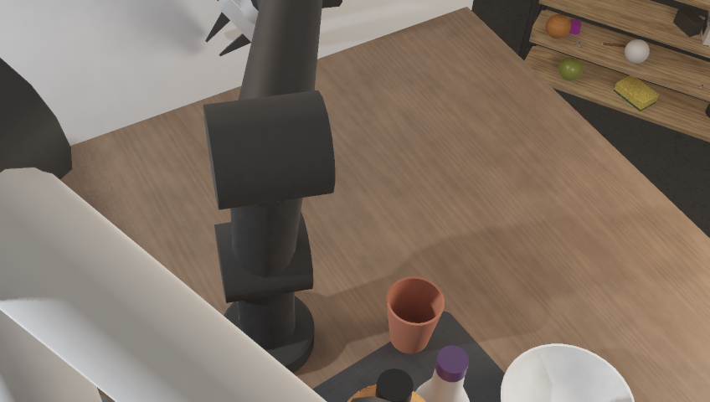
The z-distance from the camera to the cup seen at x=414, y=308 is 1.108 m.
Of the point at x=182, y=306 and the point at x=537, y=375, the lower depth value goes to the point at x=182, y=306.
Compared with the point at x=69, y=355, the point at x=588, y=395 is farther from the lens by 0.564 m.
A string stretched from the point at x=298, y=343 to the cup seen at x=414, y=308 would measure 0.154 m.
